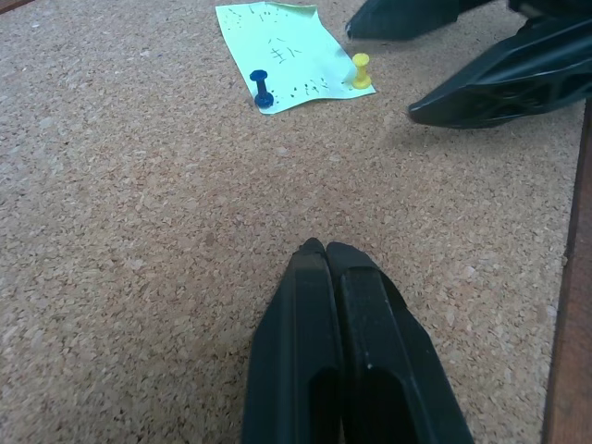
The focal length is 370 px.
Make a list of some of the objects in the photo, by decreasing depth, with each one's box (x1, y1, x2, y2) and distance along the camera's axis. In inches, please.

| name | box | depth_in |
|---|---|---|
| green paper note | [216, 2, 376, 114] | 6.4 |
| yellow push pin | [352, 53, 372, 90] | 5.9 |
| blue push pin | [250, 69, 274, 108] | 5.6 |

